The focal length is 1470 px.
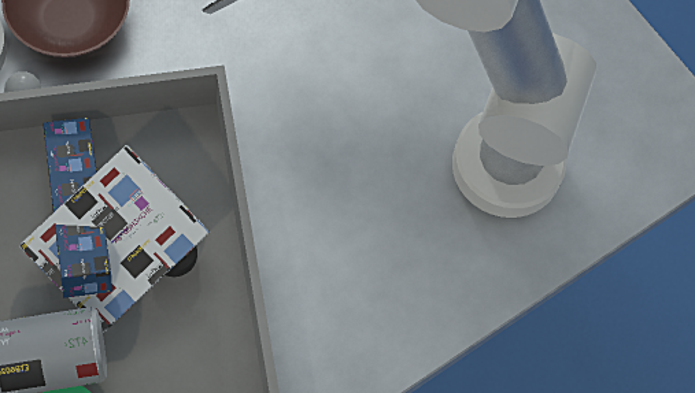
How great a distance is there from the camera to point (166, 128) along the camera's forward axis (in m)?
1.603

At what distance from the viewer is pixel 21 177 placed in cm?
156.7

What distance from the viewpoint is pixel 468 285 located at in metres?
1.567

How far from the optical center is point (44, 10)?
5.397 feet

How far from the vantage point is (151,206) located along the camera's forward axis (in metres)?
1.473

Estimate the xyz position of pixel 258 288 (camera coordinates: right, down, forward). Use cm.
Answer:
(-8.9, 9.2, 146.7)

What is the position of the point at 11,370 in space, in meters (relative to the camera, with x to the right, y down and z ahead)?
(-0.319, 0.165, 1.391)

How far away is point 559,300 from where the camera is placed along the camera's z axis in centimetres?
254.2

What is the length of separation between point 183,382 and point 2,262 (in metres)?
0.231

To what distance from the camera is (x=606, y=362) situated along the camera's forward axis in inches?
98.70

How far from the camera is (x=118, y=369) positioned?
149.7cm
